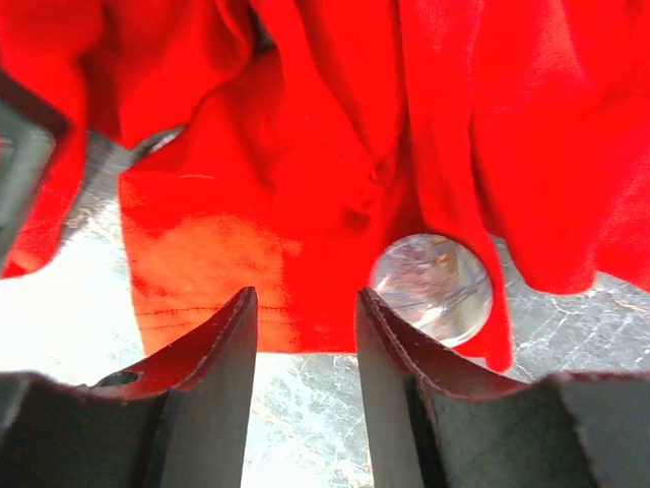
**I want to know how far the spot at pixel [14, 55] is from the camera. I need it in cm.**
13.4 cm

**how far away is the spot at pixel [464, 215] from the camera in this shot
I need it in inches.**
5.8 in

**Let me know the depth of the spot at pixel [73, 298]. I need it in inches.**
7.4 in

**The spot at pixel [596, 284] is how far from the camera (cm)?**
18.7 cm

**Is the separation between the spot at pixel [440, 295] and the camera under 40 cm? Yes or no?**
yes

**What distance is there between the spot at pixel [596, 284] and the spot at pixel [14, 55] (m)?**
0.231 m

